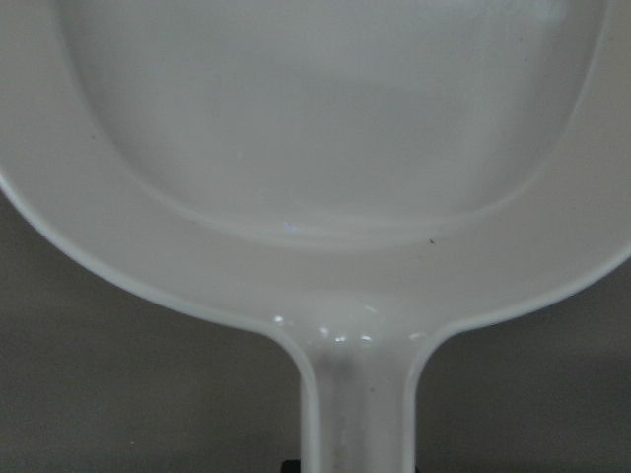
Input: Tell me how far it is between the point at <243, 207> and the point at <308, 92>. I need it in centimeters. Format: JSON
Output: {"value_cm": 4.9}
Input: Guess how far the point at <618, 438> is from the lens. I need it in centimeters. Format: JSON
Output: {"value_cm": 21.4}
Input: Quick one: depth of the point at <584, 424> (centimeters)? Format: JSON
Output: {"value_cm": 21.1}
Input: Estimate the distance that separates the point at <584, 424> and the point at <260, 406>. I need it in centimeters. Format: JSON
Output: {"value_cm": 14.9}
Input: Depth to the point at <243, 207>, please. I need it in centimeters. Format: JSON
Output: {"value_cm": 17.2}
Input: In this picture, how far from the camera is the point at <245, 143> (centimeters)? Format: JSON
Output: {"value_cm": 17.1}
